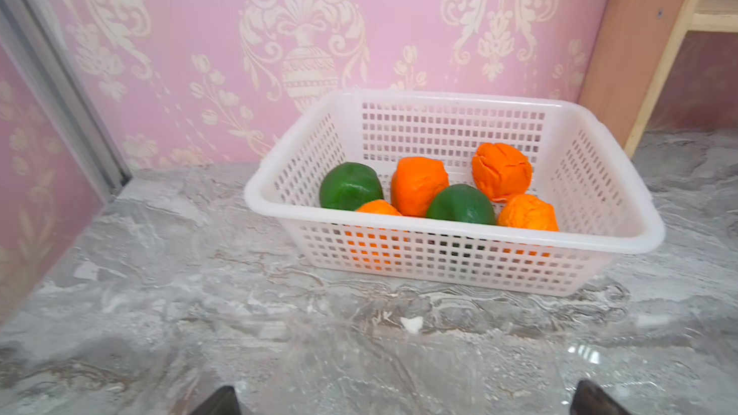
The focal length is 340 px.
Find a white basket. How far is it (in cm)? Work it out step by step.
Location: (450, 264)
Endpoints: (259, 165), (655, 209)
Apparent size = sqrt((655 - 259)^2 + (209 - 165)^2) = 398 px
Actual size ≈ 35.0 cm
Depth = focal length * actual size / apparent size = 340 * 35.0 / 398 = 29.9 cm
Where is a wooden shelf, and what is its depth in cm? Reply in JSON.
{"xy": [658, 15], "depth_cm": 36.4}
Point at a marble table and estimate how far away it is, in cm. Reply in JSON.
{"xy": [110, 276], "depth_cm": 36.3}
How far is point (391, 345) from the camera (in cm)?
30.2
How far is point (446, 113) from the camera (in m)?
0.45
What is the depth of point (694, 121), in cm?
64.7
